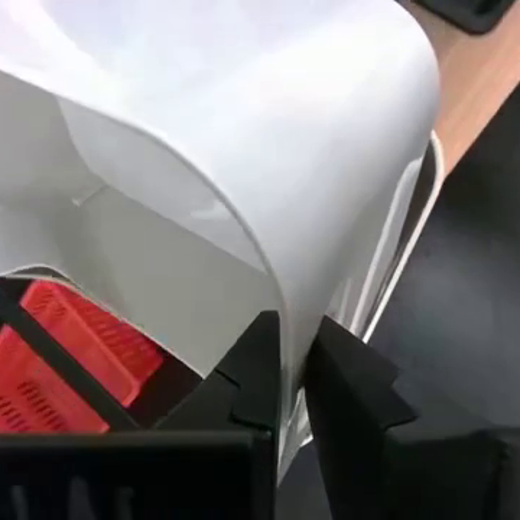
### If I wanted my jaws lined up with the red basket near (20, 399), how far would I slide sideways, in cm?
Left: 22.5 cm.

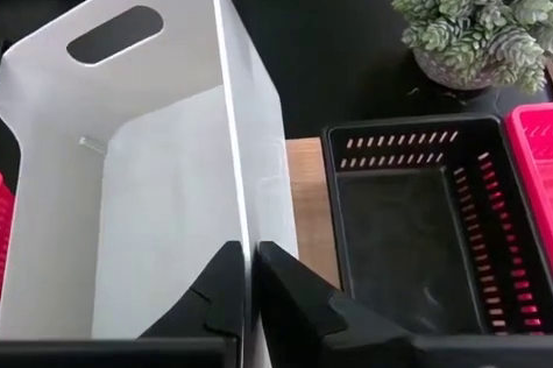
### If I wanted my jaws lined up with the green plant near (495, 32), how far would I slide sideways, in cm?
Right: 18.2 cm.

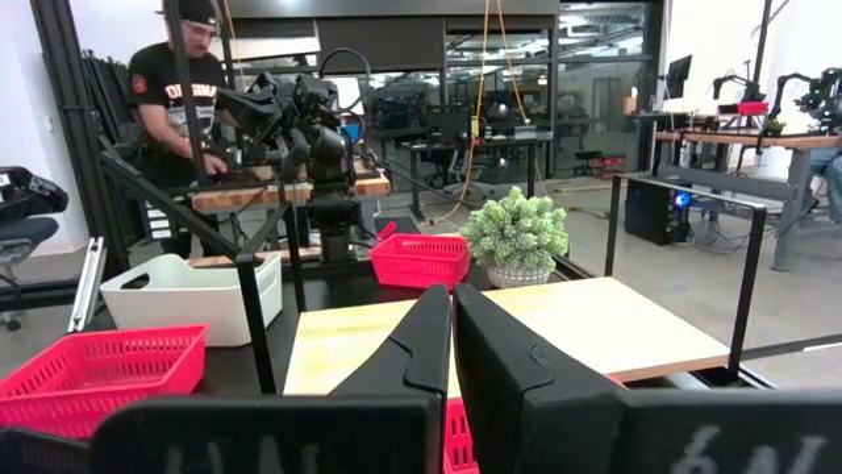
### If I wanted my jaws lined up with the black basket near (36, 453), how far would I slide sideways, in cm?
Left: 33.3 cm.

